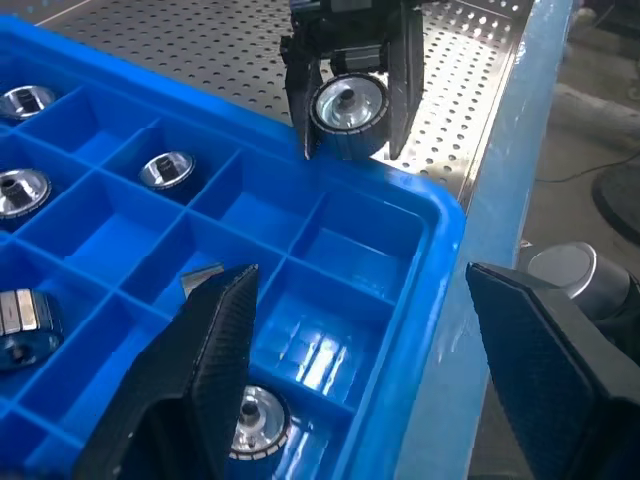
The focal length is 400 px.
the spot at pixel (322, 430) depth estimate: 6.8 inches.
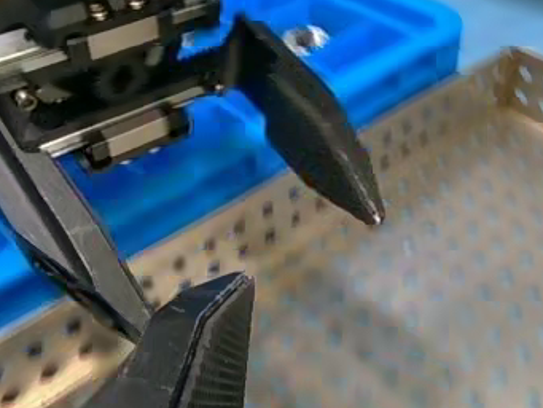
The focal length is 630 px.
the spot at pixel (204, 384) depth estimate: 2.9 inches.
